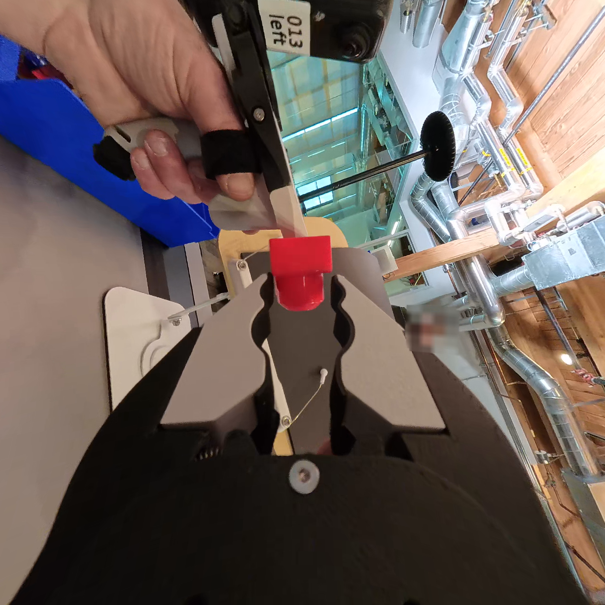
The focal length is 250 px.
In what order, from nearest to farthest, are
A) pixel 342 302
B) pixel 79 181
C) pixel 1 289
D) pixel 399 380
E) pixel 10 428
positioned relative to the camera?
1. pixel 399 380
2. pixel 342 302
3. pixel 10 428
4. pixel 1 289
5. pixel 79 181

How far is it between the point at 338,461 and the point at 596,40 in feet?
11.710

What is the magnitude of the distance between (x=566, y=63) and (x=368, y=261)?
263.3 cm

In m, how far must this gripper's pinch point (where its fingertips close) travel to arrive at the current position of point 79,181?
0.357

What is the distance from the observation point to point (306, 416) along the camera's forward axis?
326 millimetres

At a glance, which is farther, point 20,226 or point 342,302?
point 20,226

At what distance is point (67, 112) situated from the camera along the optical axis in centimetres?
24.5

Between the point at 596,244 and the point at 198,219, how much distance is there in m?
2.284

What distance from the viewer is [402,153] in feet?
12.967

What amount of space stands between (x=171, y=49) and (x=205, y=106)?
28 mm

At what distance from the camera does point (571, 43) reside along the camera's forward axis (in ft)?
6.884

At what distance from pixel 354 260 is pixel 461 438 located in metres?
0.427

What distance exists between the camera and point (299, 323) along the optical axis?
0.352 meters

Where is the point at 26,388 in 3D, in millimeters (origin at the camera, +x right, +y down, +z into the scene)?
(-237, 74, 218)

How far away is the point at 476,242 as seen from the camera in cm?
251.4

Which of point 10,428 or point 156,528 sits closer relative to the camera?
point 156,528

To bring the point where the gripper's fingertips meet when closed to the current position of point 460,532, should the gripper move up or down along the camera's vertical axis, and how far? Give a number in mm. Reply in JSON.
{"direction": "down", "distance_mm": 54}

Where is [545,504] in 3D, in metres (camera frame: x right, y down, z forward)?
(3.260, 2.707, 3.399)

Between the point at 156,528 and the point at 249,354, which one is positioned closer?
the point at 156,528

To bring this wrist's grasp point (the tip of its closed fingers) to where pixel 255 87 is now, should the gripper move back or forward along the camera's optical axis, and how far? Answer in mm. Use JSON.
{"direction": "back", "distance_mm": 22}

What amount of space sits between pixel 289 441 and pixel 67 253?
1.107 feet

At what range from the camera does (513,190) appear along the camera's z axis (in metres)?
2.299

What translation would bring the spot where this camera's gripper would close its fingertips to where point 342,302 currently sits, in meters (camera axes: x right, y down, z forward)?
(0.017, 0.015, -0.044)

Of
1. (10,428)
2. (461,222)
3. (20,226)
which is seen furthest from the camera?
(461,222)

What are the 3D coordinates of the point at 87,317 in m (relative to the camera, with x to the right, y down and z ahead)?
(-0.245, 0.017, 0.288)

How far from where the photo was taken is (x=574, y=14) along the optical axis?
201.9cm

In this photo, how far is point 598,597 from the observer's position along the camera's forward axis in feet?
10.943
